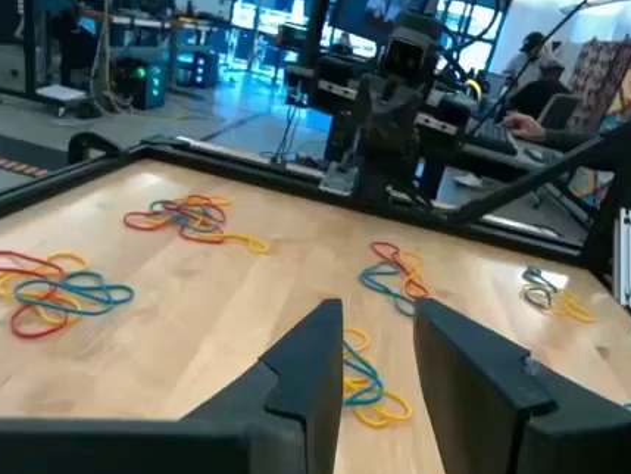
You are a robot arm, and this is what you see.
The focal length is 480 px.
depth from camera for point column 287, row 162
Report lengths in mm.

It's 871mm away.

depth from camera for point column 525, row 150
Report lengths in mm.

It's 1235mm away.

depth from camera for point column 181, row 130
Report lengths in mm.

It's 4332mm away.

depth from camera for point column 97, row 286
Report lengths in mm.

It's 408mm away.

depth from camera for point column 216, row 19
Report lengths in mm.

It's 4919mm away.

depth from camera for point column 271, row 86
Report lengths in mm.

It's 5090mm away.

